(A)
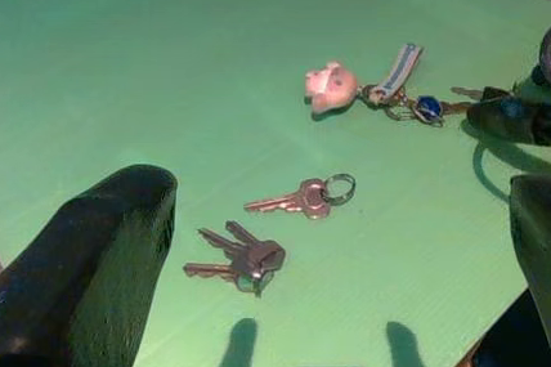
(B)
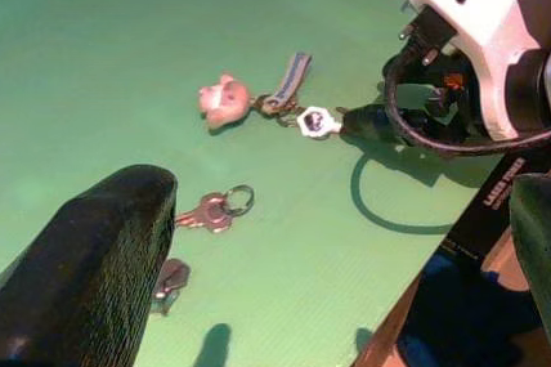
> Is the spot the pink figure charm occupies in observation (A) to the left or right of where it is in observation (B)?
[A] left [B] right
[B]
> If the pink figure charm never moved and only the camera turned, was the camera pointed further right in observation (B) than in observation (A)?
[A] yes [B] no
[A]
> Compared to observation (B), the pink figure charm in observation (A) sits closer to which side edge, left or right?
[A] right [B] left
[A]
